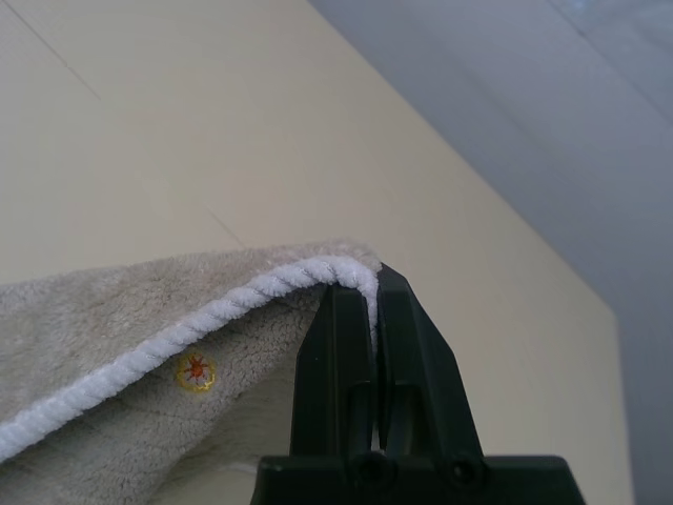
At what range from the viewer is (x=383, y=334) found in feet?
0.304

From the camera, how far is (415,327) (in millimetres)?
93

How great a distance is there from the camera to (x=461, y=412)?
0.244 feet

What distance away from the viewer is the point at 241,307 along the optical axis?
106 millimetres

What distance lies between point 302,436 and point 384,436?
23mm

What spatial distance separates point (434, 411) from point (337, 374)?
20 millimetres

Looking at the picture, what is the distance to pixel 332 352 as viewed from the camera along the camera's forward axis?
0.088 metres

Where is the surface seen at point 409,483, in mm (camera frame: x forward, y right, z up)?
(60, 12, -34)

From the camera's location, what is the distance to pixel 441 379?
82 millimetres

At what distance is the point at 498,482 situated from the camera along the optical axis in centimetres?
6.0

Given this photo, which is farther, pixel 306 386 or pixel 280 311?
pixel 280 311

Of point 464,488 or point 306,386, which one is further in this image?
point 306,386

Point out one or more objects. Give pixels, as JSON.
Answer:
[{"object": "small orange embroidery", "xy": [195, 370]}]

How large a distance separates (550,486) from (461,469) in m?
0.013

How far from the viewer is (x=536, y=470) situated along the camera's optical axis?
0.061 m

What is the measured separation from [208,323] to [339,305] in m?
0.033

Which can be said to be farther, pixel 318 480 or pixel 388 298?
pixel 388 298

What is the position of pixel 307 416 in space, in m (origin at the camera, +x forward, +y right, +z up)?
(0.076, -0.004, -0.030)
